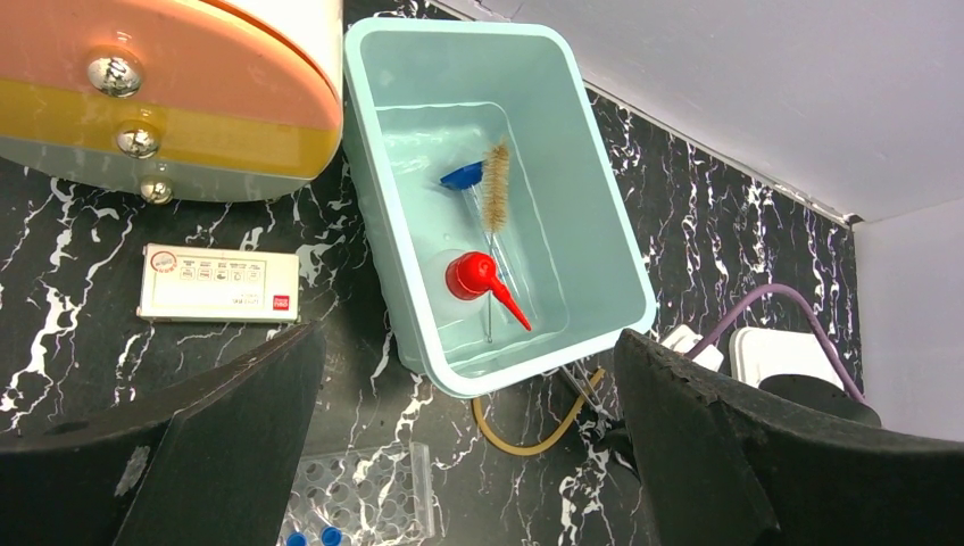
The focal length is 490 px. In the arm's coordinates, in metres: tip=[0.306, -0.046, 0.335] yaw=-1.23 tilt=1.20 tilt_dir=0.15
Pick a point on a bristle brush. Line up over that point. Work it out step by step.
Bristle brush: pixel (495, 188)
Going straight down, the gripper lands at: (313, 388)
Offset right in the picture ≈ 0.147 m
Offset up in the picture ≈ 0.193 m
Picture right, in the arm's axes = (cos(yaw), sin(yaw)) = (cos(-1.23), sin(-1.23)) = (0.334, -0.942)
Picture up, in the arm's axes = (-sin(yaw), cos(yaw)) = (0.942, 0.334)
Move = offset right × picture right + offset up × picture up = 0.147 × (0.334, -0.942) + 0.193 × (0.942, 0.334) = (0.231, -0.074) m
New position = tip + move = (0.306, -0.046) + (0.231, -0.074) = (0.537, -0.120) m
Distance to move = √(0.231² + (-0.074)²) = 0.243 m
Lined up before the move (within 0.02 m)? 0.243 ≥ 0.02, so no
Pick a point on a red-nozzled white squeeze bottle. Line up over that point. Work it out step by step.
Red-nozzled white squeeze bottle: pixel (478, 276)
Going straight down, the gripper lands at: (313, 388)
Offset right in the picture ≈ 0.086 m
Offset up in the picture ≈ 0.073 m
Picture right, in the arm's axes = (cos(yaw), sin(yaw)) = (cos(-1.23), sin(-1.23)) = (0.334, -0.942)
Picture up, in the arm's axes = (-sin(yaw), cos(yaw)) = (0.942, 0.334)
Move = offset right × picture right + offset up × picture up = 0.086 × (0.334, -0.942) + 0.073 × (0.942, 0.334) = (0.097, -0.057) m
New position = tip + move = (0.306, -0.046) + (0.097, -0.057) = (0.403, -0.103) m
Distance to move = √(0.097² + (-0.057)²) = 0.113 m
Lined up before the move (within 0.02 m)? 0.113 ≥ 0.02, so no
